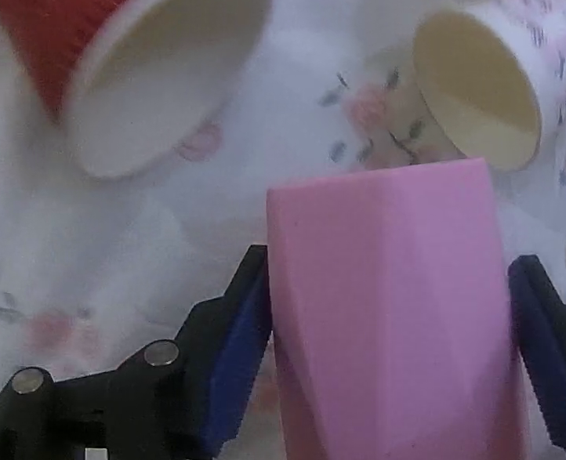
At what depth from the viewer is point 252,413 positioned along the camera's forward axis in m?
0.18

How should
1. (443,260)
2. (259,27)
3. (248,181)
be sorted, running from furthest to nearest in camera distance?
(248,181)
(259,27)
(443,260)

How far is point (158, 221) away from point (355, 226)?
0.11 m

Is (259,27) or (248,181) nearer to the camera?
(259,27)

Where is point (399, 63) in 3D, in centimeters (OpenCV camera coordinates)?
(5.0, -7.3, 19.8)

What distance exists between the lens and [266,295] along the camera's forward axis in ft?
0.36

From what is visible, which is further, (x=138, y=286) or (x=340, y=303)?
(x=138, y=286)

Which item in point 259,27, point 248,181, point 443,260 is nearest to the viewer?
point 443,260

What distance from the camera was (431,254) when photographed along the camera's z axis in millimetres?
88

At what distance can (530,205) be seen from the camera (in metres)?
0.20

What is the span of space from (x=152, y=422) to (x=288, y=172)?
13.4 centimetres

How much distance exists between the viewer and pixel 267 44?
0.19 metres

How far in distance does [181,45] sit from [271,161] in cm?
5.8

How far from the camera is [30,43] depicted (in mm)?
124

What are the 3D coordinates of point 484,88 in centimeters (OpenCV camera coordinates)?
(7.1, -5.0, 15.6)

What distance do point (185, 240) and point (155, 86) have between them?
59 millimetres

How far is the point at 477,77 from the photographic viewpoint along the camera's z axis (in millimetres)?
156

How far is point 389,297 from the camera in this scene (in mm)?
87

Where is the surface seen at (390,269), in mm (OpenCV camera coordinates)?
(19, 8, 88)

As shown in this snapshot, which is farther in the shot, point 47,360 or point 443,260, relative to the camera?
point 47,360

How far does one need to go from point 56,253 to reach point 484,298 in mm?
159

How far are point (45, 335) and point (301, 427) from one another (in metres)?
0.12

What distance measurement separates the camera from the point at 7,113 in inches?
7.06
